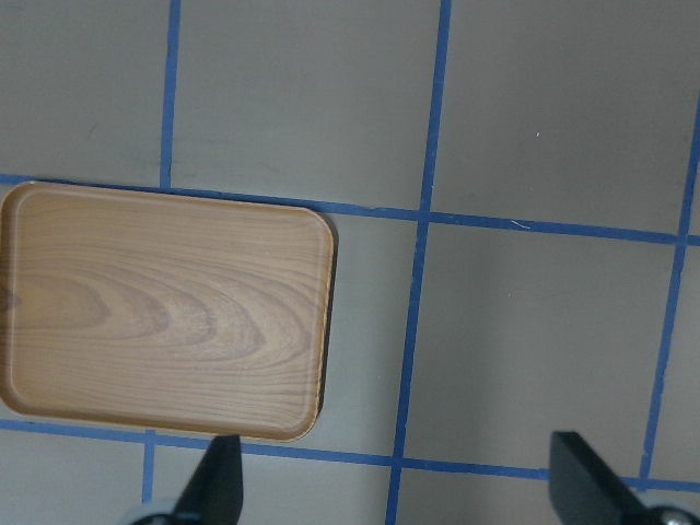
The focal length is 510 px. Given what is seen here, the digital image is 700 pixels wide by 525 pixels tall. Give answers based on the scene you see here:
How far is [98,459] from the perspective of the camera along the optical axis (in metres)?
0.497

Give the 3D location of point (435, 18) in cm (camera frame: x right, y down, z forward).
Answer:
(6.9, -21.9, 45.7)

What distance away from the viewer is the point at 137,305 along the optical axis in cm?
48.0

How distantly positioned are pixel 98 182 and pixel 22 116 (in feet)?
0.298

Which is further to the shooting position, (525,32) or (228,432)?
(228,432)

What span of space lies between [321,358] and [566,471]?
36.8 cm

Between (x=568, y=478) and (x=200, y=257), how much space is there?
0.407 metres

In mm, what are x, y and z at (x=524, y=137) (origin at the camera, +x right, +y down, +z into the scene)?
(151, -114, 467)

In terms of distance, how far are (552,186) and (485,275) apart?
0.334 ft

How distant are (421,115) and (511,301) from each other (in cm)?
19.1

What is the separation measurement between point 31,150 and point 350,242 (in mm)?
306

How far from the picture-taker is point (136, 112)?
467 millimetres

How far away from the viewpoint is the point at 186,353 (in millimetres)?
484

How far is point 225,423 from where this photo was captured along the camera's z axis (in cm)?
49.0

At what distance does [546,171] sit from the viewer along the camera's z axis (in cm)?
46.9

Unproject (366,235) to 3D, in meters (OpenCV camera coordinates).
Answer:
(0.008, -0.025, 0.476)

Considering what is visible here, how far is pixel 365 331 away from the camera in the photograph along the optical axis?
483 mm

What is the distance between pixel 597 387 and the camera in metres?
0.487

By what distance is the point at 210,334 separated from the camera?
482 mm
